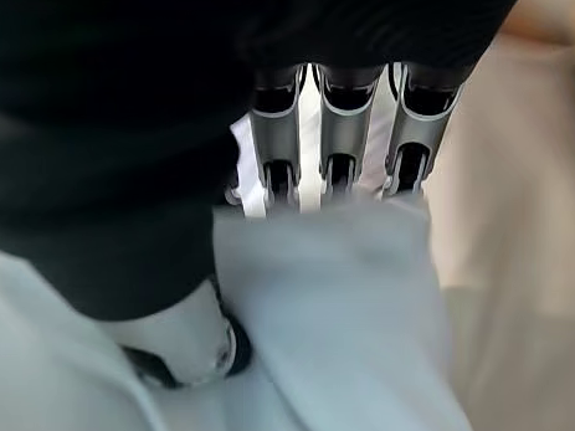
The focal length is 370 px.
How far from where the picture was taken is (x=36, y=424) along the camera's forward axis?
5.67 inches

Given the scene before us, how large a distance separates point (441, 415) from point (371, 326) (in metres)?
0.039

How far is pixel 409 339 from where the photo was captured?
125 millimetres

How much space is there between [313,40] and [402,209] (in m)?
0.083

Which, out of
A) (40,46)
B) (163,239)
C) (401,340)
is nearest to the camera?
(40,46)

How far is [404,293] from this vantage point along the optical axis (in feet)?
0.422

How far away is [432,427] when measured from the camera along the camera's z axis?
11.7 cm

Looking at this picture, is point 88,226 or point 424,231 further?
point 424,231

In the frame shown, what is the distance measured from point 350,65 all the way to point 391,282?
3.13 inches

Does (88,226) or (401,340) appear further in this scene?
(401,340)

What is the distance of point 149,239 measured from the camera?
0.072 m

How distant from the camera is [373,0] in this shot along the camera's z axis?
0.201ft

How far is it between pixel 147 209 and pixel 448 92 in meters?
0.096

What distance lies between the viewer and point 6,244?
68mm

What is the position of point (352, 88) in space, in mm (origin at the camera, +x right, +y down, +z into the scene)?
(21, -41, 128)

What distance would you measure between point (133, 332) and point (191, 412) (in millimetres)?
59

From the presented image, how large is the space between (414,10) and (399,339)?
99 mm

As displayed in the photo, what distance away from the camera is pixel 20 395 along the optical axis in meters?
0.153

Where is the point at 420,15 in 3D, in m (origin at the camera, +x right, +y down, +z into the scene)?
(0.022, -0.033, 0.065)

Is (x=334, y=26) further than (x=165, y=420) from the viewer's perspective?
No

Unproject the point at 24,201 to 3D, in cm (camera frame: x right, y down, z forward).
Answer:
(-4.1, -0.2, 6.1)

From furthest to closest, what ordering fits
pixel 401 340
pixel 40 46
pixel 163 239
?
pixel 401 340, pixel 163 239, pixel 40 46

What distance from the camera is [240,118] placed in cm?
6.7
